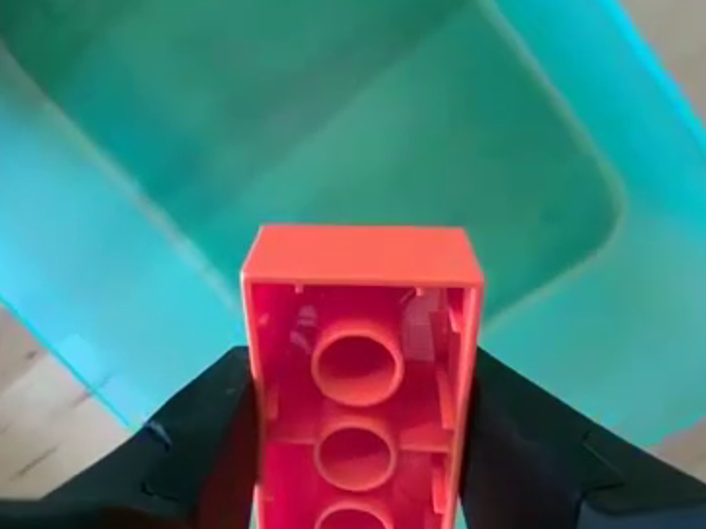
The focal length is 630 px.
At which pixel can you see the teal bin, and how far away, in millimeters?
(310, 168), 181 millimeters

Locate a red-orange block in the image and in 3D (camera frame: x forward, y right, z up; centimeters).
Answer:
[360,409], at (9.4, 0.1, -2.2)

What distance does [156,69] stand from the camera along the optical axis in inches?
6.79

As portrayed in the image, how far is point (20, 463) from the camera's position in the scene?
23.0cm

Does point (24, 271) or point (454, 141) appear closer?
point (24, 271)

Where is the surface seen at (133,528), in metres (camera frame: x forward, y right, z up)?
(0.042, -0.015, -0.018)

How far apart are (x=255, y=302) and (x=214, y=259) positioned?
11.0 cm

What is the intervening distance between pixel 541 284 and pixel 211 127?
4.16 inches

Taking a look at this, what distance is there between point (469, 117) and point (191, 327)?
105 mm

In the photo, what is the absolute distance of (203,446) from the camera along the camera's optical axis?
68 millimetres

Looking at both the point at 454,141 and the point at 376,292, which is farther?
the point at 454,141

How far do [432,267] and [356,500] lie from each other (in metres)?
0.04

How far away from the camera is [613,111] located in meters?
0.16

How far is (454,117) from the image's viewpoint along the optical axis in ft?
0.57

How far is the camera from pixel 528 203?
0.18 metres

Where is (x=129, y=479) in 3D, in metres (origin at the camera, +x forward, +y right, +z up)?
(0.060, -0.022, -0.021)

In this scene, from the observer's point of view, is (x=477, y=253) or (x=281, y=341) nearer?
(x=281, y=341)

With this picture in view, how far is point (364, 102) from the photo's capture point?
0.567 feet

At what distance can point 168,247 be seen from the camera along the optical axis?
19.1cm
